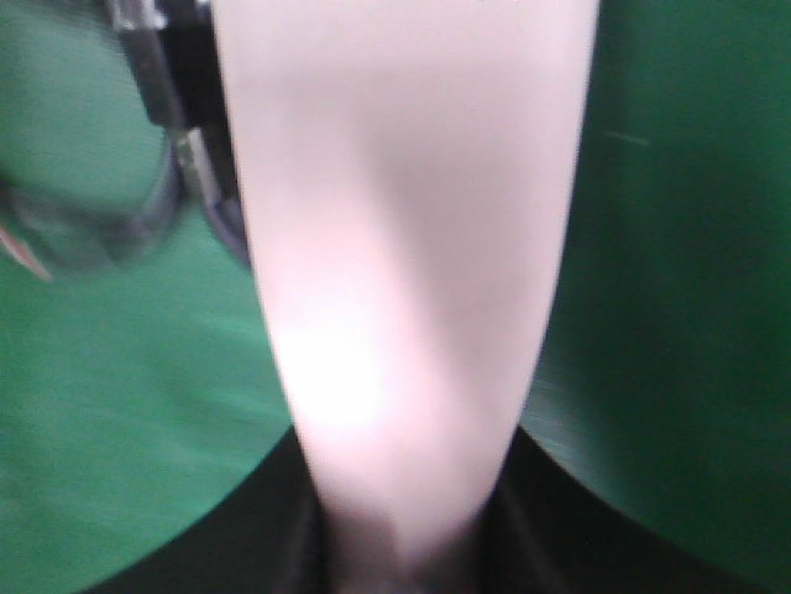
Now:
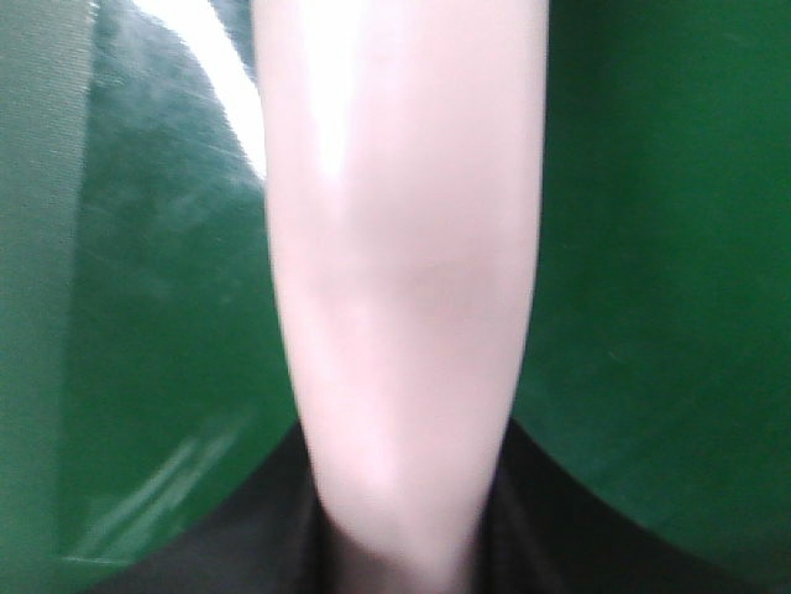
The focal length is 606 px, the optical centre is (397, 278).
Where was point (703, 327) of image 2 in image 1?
out of view
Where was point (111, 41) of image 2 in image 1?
out of view
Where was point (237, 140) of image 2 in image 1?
out of view
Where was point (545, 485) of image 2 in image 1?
on the gripper
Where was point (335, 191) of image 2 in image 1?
moved
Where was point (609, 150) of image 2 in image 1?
out of view
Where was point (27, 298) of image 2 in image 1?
[596, 441]
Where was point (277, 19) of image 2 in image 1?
moved
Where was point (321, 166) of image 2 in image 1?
moved
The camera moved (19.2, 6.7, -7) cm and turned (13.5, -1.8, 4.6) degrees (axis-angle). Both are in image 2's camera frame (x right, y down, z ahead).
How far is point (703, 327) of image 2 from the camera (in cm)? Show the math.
In image 1: out of view, so can't triangulate
Depth by eye ≈ 20.5 cm
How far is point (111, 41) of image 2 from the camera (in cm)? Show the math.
In image 1: out of view, so can't triangulate
Depth by eye ≈ 19.6 cm
